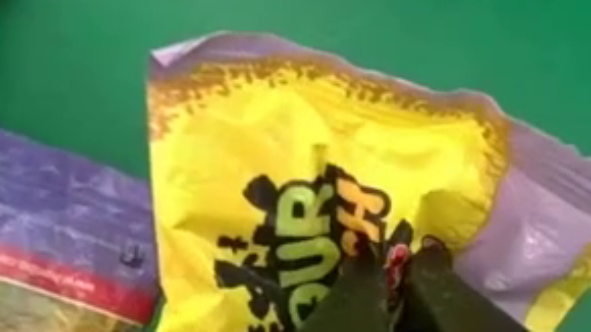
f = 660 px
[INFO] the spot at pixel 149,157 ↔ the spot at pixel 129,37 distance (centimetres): 2.1
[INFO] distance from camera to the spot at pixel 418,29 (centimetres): 10.7
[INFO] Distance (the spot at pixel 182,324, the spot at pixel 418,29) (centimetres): 6.0
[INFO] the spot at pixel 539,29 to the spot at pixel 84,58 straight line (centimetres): 7.5
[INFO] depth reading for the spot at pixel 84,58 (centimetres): 11.3
